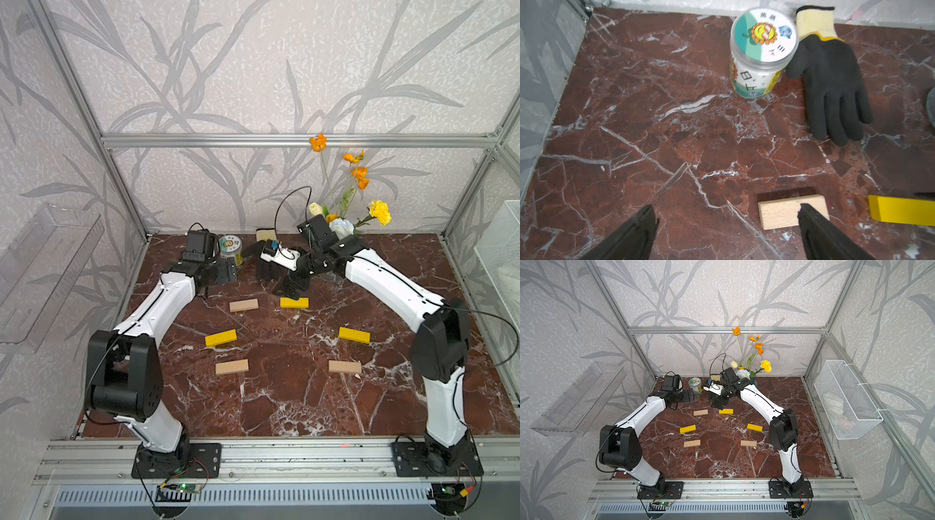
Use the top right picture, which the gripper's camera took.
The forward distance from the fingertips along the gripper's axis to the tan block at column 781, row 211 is 0.06 meters.
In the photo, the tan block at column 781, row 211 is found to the right of the gripper.
